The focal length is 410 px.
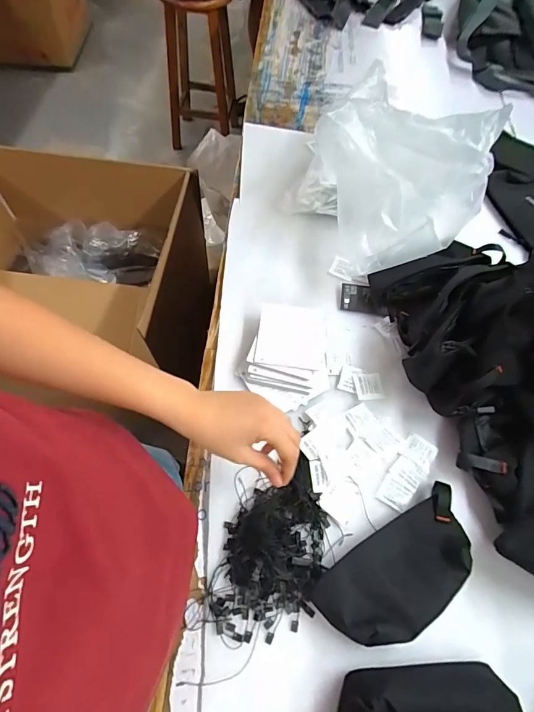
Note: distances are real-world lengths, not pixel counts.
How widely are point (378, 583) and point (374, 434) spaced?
0.181 meters

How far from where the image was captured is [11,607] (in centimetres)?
19.9

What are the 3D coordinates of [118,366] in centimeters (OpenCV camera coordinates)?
(-13.2, 0.9, 36.6)

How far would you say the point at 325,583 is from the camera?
44.8cm

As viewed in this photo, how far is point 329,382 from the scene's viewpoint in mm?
593

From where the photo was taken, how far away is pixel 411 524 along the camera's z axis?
48.8cm

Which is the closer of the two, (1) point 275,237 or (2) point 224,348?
(2) point 224,348

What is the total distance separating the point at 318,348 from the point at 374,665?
0.383 meters

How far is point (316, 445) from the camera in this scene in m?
0.539

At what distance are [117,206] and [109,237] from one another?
0.092 m

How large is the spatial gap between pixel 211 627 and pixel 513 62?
4.786ft

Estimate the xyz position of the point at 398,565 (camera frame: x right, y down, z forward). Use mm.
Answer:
(149, 236, 465)

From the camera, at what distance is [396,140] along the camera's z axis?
0.629m

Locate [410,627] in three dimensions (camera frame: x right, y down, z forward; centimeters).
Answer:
(15.0, 28.4, 43.1)

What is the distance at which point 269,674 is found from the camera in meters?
0.427

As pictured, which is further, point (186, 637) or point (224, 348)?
point (224, 348)

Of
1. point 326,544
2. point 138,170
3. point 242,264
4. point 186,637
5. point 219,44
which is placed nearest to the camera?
point 186,637

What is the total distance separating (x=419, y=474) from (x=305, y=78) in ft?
3.274

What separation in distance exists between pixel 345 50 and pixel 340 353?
1.013m

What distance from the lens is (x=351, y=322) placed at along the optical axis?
65.5 cm

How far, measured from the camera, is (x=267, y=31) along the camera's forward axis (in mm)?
1194

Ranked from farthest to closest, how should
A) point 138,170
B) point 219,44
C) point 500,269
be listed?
point 219,44
point 138,170
point 500,269
